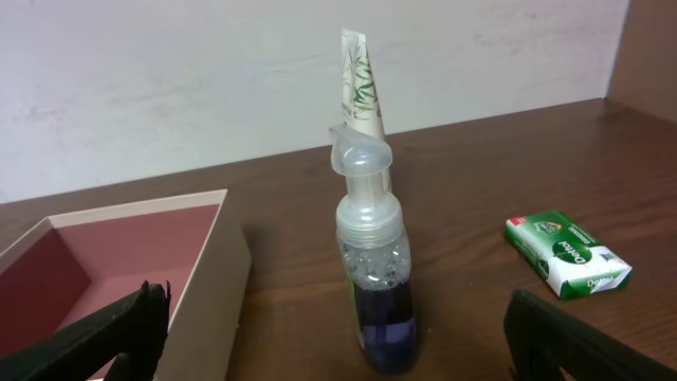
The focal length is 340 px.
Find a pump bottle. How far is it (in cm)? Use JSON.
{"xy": [372, 264], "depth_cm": 20.0}
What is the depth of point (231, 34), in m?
0.50
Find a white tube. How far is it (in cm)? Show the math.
Location: (360, 90)
Endpoints: (342, 89), (374, 83)
Span in pixels = sqrt((374 - 342)^2 + (89 - 83)^2) = 33 px
Real span ≈ 2.9 cm
Distance = focal length * real span / span in pixels = 340 * 2.9 / 33 = 29.9 cm
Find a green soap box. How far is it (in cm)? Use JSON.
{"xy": [567, 252], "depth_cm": 28.7}
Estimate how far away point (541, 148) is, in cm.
50.4
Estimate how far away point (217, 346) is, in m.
0.26
